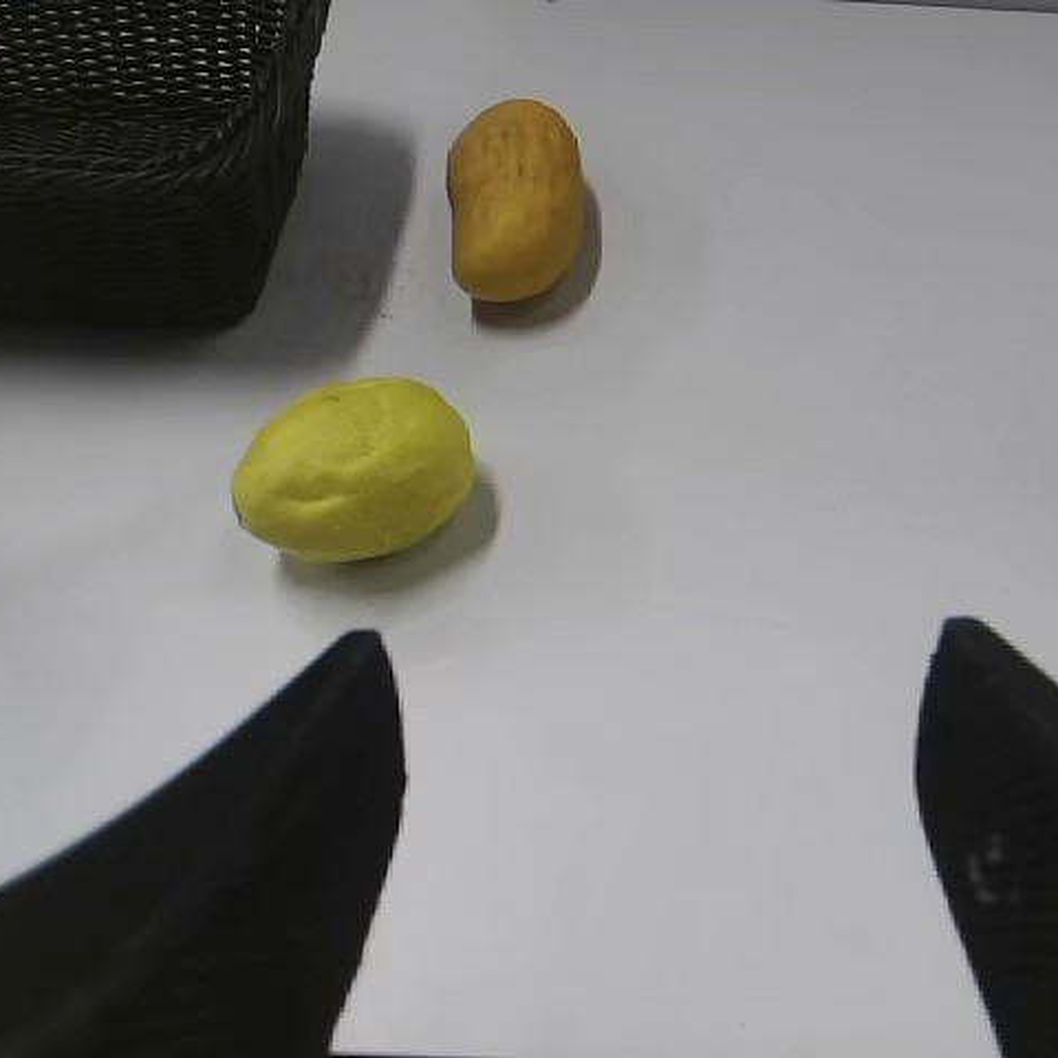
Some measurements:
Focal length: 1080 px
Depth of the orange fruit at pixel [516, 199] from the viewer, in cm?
About 46.8 centimeters from the camera.
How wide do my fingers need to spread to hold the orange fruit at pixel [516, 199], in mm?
My estimate is 62 millimeters.
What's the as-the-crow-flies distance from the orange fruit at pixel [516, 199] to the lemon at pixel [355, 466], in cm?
It's about 16.1 centimeters.
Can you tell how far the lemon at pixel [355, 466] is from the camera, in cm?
36.5 centimeters.
